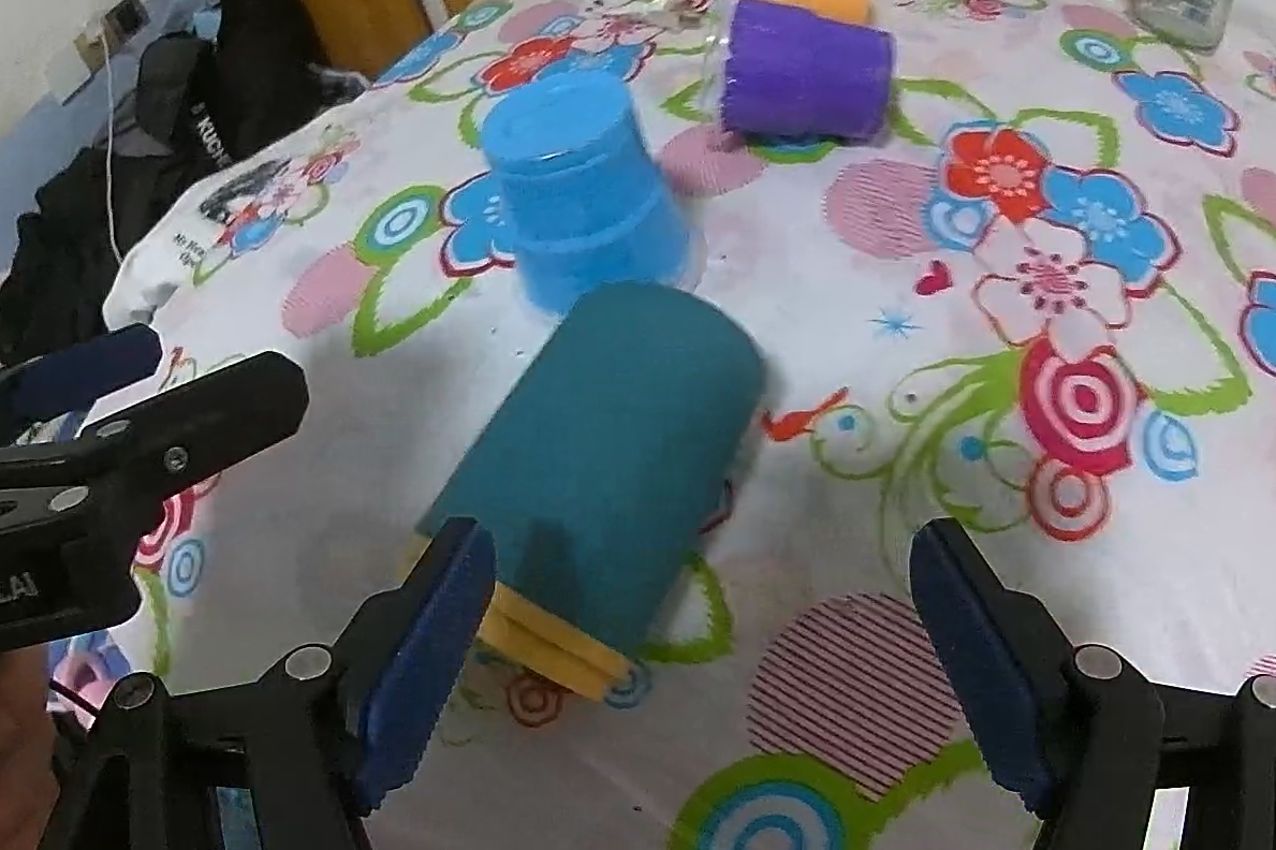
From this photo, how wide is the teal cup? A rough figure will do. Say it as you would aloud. sixty-nine millimetres
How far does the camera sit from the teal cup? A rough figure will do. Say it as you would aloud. one hundred sixty-seven millimetres
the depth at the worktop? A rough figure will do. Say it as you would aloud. one hundred seventy-three millimetres
